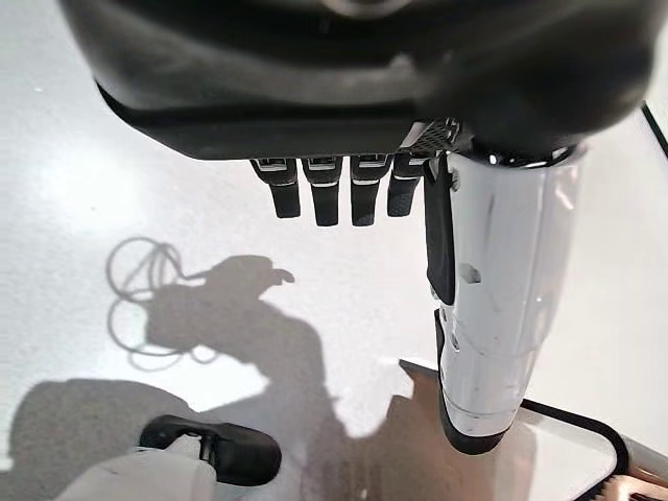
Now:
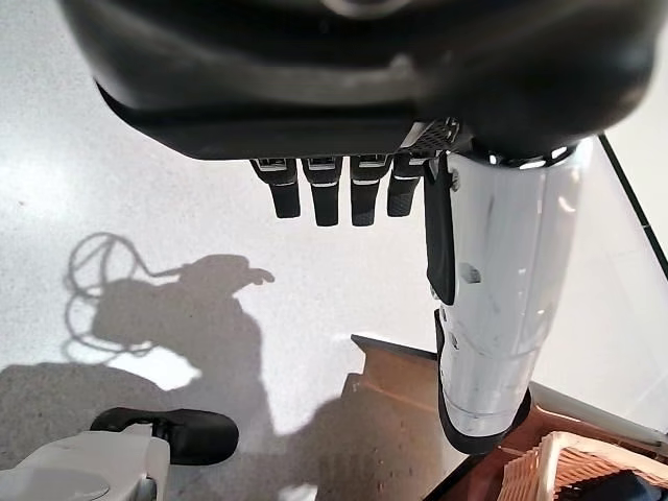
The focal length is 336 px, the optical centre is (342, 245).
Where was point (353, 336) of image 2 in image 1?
[401, 361]
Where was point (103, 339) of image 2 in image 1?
[158, 346]
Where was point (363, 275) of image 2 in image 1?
[413, 296]
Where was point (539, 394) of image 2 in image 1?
[636, 452]
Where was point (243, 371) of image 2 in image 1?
[289, 388]
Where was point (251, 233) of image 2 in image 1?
[302, 247]
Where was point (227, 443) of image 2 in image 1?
[270, 463]
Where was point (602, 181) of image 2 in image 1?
out of view
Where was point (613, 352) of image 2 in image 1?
out of view
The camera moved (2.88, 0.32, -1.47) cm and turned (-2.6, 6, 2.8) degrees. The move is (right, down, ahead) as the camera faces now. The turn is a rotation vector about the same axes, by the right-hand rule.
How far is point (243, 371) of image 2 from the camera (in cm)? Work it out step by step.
Match in image 1: (289, 388)
Lens distortion: small
Without the rotation = (289, 388) rotated by (2.6, -6, -2.8) degrees = (260, 376)
Shift in x = 260 - 243 = 17 px
Pixels from centre = 260 - 342 = -82 px
Depth = (focal length * move right - pixels from centre * move ahead) / shift = (336 * 2.88 - (-82) * (-1.47)) / 17 = (967.68 - 120.54) / 17 = 847.14 / 17 = 49.8 cm
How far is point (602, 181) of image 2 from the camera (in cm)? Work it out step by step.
Match in image 1: out of view, so can't triangulate
Depth ≈ 126.8 cm
